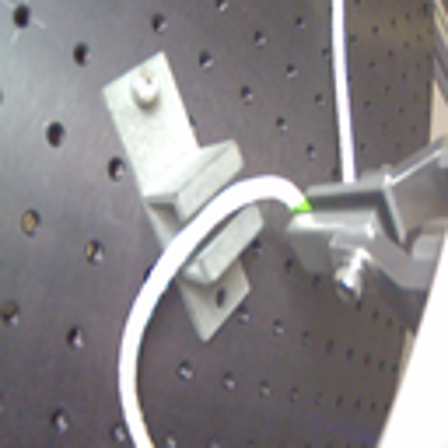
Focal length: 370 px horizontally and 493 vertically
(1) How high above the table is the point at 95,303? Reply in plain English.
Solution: Its height is 0 cm.
